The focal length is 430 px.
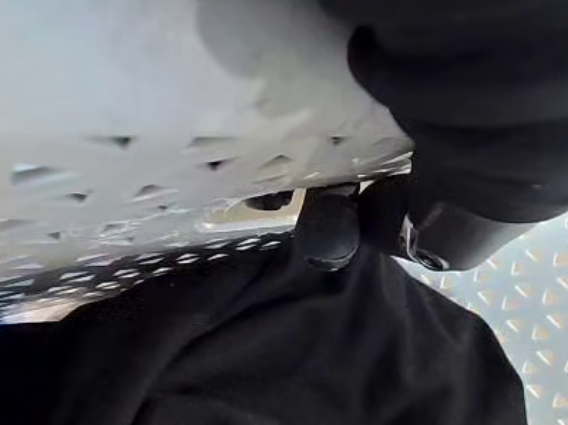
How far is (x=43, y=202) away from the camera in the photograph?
7.1 cm

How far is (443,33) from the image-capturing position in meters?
0.051

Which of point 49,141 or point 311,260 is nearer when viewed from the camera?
point 49,141

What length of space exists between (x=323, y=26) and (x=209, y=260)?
107 millimetres

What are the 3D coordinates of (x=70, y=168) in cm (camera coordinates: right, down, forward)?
(-3.1, -0.7, 6.3)

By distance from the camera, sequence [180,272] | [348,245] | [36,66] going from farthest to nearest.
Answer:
[180,272]
[348,245]
[36,66]

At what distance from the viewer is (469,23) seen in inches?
1.89

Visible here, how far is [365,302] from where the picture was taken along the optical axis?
6.51 inches

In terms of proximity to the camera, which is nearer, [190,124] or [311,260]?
[190,124]

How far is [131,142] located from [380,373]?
5.12 inches

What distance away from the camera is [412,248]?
0.112 meters

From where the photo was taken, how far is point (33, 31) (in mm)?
43

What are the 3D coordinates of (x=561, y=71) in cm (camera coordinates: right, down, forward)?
(3.2, -1.7, 4.9)

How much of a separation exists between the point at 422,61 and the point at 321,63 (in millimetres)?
16

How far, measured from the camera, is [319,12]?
59 millimetres

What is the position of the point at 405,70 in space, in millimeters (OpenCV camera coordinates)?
(17, -20, 59)

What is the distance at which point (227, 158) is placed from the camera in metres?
0.077

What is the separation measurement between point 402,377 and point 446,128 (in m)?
0.120

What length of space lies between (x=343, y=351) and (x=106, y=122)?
12.6 centimetres

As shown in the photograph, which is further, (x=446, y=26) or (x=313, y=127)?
(x=313, y=127)

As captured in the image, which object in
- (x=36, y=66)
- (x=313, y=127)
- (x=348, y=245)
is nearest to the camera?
(x=36, y=66)

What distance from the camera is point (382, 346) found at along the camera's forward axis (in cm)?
16.2

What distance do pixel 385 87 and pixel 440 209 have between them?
4.1 centimetres
